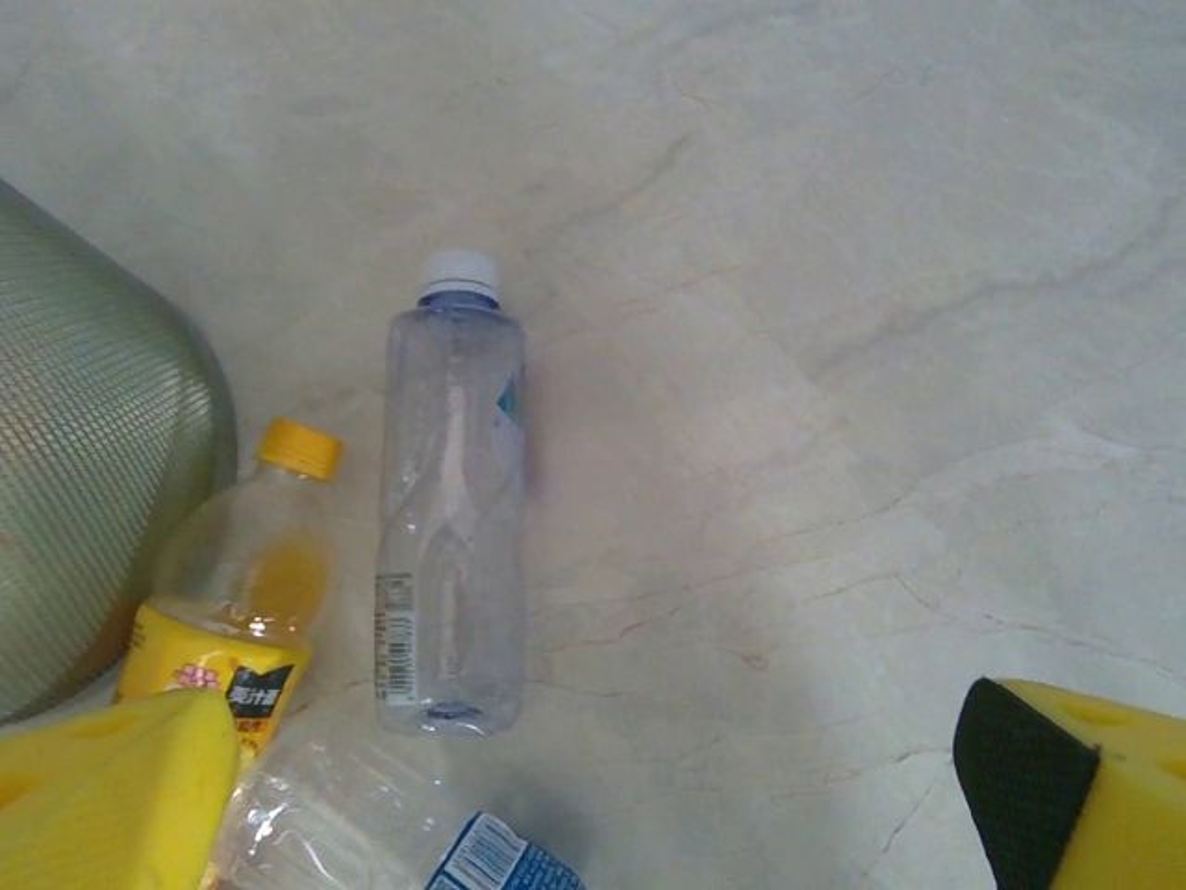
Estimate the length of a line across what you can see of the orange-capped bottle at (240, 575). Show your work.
Actual size ~ 6.0 cm
Edges: (169, 545), (322, 611)
Apparent size = sqrt((322 - 169)**2 + (611 - 545)**2) = 167 px
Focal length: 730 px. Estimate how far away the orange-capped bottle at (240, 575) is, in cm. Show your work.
Depth = focal length * actual size / apparent size = 730 * 6.0 / 167 = 26.2 cm
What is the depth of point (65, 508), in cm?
23.4
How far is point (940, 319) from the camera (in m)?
0.307
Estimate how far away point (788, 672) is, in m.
0.284
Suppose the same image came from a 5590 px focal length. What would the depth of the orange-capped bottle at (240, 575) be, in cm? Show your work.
Depth = focal length * actual size / apparent size = 5590 * 6.0 / 167 = 200.8 cm
